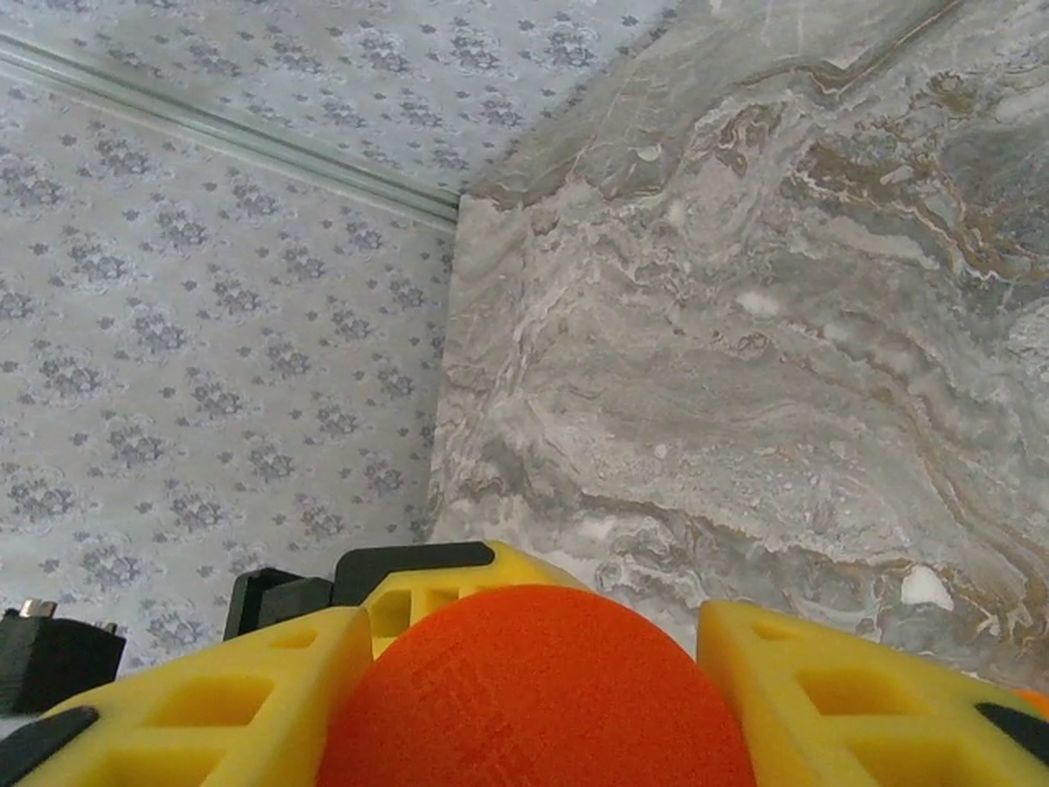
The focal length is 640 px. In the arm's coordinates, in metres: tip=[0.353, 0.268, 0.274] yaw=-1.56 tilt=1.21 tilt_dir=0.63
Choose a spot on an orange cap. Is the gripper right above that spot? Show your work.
Orange cap: at (533, 697)
Spot straight below the gripper: (533, 636)
Error right in the image ≈ 0.017 m
Error up in the image ≈ -0.008 m
Image right, in the arm's axes = (cos(yaw), sin(yaw)) = (cos(-1.56), sin(-1.56)) = (0.011, -1.000)
Image up, in the arm's axes = (-sin(yaw), cos(yaw)) = (1.000, 0.011)
Move = error right × image right + error up × image up = 0.017 × (0.011, -1.000) + (-0.008) × (1.000, 0.011) = (-0.008, -0.017) m
Target = tip + move = (0.353, 0.268) + (-0.008, -0.017) = (0.345, 0.251) m
Distance to move = √((-0.008)² + (-0.017)²) = 0.019 m
Lined up (within 0.02 m)? 0.019 < 0.02, so yes
